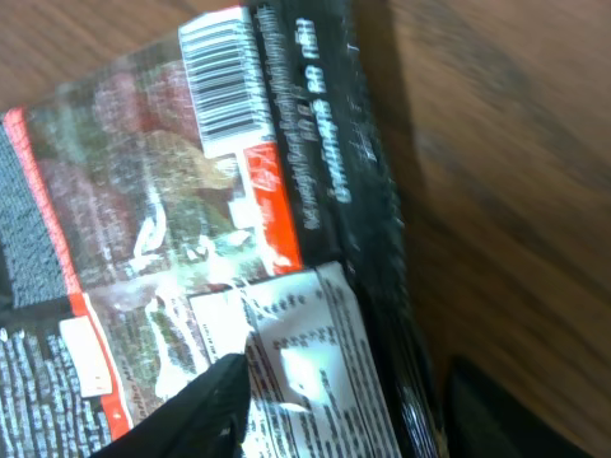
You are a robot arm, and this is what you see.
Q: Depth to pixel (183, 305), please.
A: 4.1in
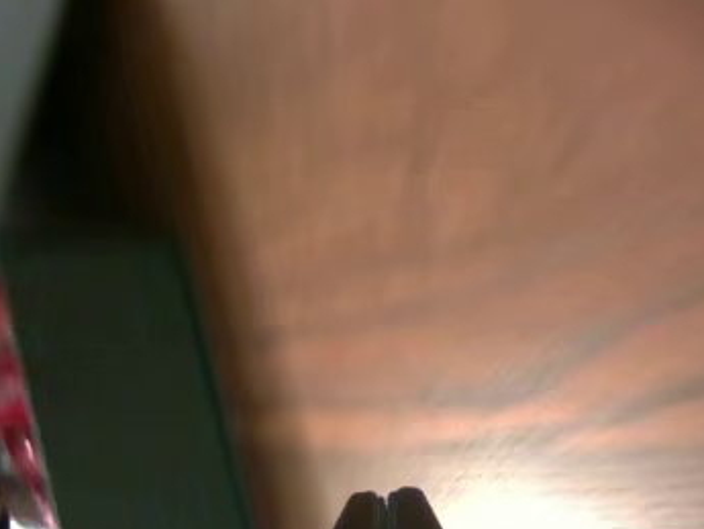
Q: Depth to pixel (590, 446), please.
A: 7.3in
